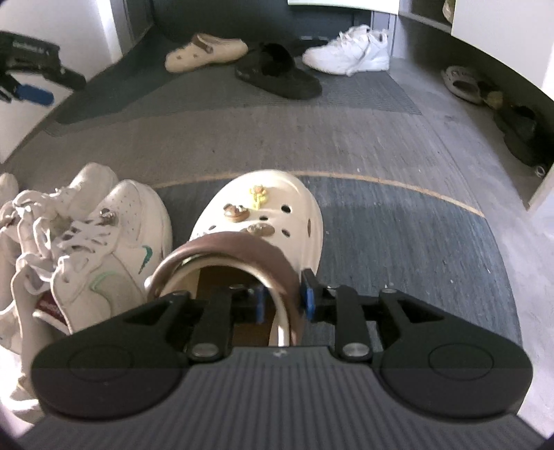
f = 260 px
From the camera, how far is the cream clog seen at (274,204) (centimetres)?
18 cm or so.

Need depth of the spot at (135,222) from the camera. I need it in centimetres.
21 cm from the camera.

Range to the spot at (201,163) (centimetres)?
Somewhere near 35 cm.

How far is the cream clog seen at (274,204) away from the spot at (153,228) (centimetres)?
They're about 13 cm apart.

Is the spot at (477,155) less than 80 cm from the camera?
Yes.

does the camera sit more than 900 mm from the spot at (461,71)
No.

